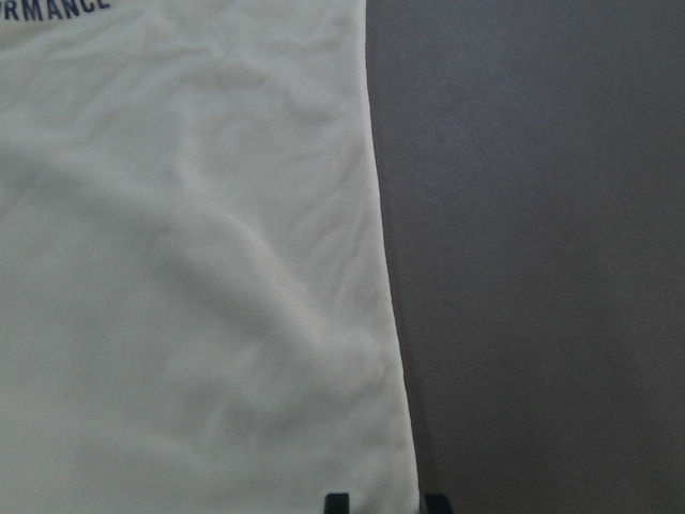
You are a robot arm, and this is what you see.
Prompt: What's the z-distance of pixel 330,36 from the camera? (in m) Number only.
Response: 0.224

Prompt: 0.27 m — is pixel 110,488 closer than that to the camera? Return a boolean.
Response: True

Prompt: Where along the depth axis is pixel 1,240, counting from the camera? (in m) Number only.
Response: 0.185

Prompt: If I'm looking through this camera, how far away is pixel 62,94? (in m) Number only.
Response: 0.209

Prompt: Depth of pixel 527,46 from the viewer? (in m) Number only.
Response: 0.226

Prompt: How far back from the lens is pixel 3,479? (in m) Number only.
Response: 0.155

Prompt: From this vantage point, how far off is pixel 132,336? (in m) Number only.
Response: 0.172

